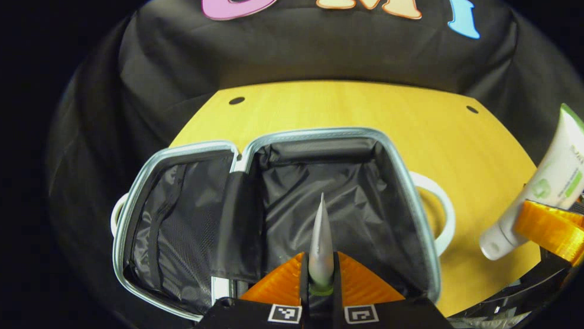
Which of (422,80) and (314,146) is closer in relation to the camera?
(314,146)

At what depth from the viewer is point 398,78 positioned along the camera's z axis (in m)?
0.544

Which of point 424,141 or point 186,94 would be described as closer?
point 424,141

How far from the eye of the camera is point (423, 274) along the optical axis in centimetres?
13.0

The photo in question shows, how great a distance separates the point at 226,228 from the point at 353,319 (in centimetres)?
17.7

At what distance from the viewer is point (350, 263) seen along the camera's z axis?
10.9 cm

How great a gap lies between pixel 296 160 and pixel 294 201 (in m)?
0.079

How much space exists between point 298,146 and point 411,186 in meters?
0.180

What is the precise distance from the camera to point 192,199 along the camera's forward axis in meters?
0.273

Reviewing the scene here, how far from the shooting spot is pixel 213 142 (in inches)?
12.13

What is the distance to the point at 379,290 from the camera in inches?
2.81

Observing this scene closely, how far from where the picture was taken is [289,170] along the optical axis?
320mm

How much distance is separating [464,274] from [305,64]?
0.732 metres

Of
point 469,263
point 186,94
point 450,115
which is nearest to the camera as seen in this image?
point 469,263

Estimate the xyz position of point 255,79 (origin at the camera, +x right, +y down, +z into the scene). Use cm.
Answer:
(-14.2, -34.6, 61.5)

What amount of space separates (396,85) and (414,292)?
70.6 cm

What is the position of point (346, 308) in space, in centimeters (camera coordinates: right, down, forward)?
(2.0, 7.0, 5.6)

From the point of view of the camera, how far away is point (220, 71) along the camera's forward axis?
1.899 ft

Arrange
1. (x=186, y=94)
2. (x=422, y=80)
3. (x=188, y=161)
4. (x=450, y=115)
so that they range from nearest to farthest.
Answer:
(x=188, y=161) < (x=450, y=115) < (x=422, y=80) < (x=186, y=94)

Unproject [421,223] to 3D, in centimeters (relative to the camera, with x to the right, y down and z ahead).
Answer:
(14.3, 7.5, 16.5)

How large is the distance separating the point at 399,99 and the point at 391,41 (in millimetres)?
235

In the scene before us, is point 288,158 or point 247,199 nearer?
point 247,199

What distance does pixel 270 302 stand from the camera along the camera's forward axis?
0.069 meters
